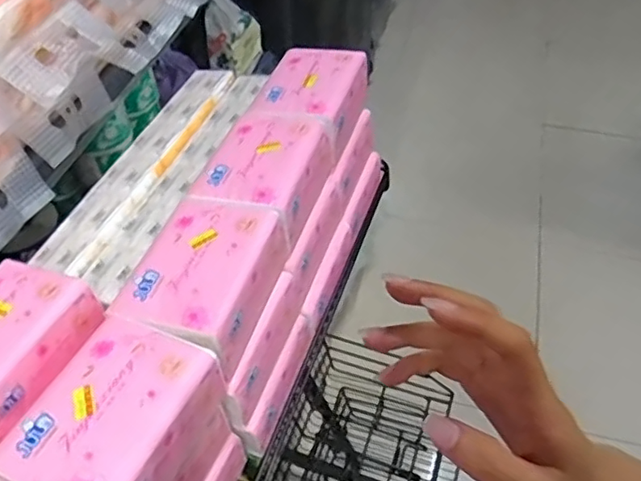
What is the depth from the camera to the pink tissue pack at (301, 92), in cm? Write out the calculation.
Edges: (249, 111), (366, 56)
Physical size parallel to the image plane ≈ 12.9 cm
Size in pixels = sqrt((366 - 249)^2 + (111 - 56)^2) = 129 px
Focal length ≈ 590 px
Depth = focal length * physical size / size in pixels = 590 * 12.9 / 129 = 59.0 cm
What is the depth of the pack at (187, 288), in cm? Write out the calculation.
Edges: (263, 207), (185, 338)
Physical size parallel to the image plane ≈ 11.6 cm
Size in pixels = sqrt((263 - 185)^2 + (338 - 207)^2) = 152 px
Depth = focal length * physical size / size in pixels = 590 * 11.6 / 152 = 45.0 cm
